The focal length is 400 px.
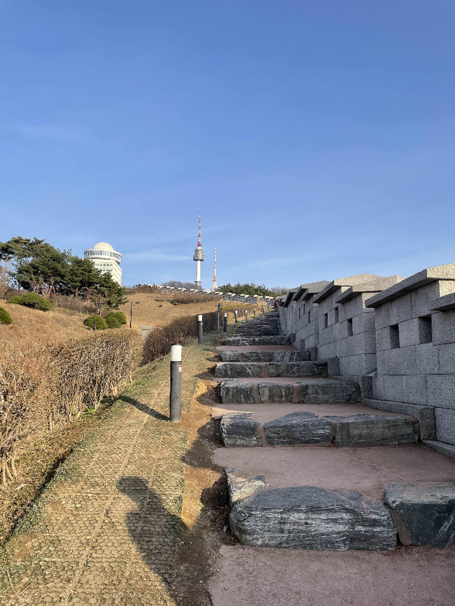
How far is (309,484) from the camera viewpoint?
330 centimetres

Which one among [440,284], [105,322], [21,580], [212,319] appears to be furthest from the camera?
[105,322]

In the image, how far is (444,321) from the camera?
3.92 m

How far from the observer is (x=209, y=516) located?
10.3ft

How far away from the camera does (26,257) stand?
106 ft

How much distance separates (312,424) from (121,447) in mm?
2056

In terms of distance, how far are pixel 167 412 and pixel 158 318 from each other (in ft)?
100

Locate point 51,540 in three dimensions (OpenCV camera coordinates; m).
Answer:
(-1.13, 1.52, 2.54)

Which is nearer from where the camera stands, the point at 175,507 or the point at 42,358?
the point at 175,507

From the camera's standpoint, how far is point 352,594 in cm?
228

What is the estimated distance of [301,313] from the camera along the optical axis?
35.2 feet

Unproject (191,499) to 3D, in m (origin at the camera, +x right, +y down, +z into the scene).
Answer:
(-0.30, 1.63, 3.29)

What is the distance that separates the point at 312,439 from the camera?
4375 mm

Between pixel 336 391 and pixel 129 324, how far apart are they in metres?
25.8

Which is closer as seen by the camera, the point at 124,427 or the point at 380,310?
the point at 124,427

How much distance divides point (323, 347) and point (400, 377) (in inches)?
126

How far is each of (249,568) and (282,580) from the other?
24 centimetres

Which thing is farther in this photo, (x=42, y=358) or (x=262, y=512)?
(x=42, y=358)

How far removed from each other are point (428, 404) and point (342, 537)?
2.08m

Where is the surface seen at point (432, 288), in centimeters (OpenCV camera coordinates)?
(211, -15, 409)

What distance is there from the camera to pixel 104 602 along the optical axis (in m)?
2.10

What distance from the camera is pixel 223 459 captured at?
4121mm

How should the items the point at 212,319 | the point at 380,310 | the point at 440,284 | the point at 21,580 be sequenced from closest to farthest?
1. the point at 21,580
2. the point at 440,284
3. the point at 380,310
4. the point at 212,319
